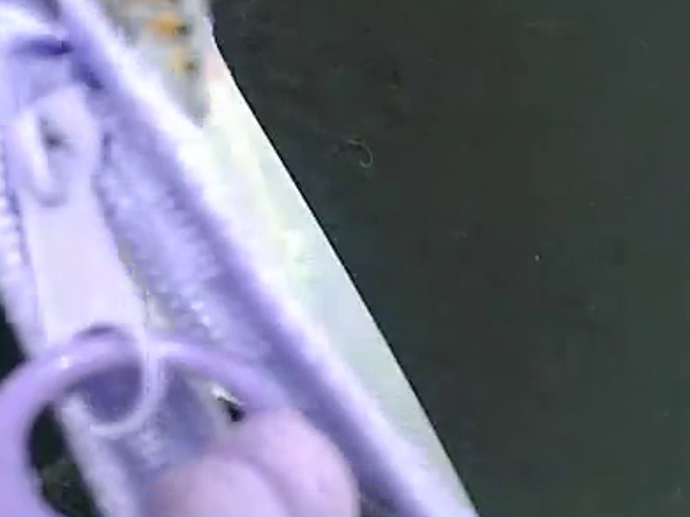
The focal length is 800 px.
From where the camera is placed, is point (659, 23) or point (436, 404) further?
point (659, 23)

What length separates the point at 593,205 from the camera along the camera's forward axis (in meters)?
0.38

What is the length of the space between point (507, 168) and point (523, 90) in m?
0.04

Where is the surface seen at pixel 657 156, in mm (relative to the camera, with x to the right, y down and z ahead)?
(146, -48, 405)

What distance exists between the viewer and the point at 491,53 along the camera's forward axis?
354 millimetres

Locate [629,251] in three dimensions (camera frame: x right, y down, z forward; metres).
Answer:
(0.129, -0.003, 0.389)

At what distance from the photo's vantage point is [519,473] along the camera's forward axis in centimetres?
34.3

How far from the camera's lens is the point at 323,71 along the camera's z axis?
1.012 feet

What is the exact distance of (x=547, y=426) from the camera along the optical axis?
0.35 m

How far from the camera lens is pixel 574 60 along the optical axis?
0.38 meters

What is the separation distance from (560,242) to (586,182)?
0.03 m

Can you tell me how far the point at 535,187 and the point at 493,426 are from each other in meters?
0.10

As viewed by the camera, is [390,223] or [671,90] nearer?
[390,223]

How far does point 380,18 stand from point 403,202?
0.236 ft

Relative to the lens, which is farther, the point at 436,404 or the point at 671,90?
the point at 671,90

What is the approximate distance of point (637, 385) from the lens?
385mm

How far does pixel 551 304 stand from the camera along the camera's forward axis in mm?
362

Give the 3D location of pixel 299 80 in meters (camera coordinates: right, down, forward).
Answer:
(-0.017, -0.066, 0.302)

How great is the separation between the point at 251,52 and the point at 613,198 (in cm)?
18.8

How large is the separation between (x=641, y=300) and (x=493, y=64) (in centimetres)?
13.1

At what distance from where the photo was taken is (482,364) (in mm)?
338
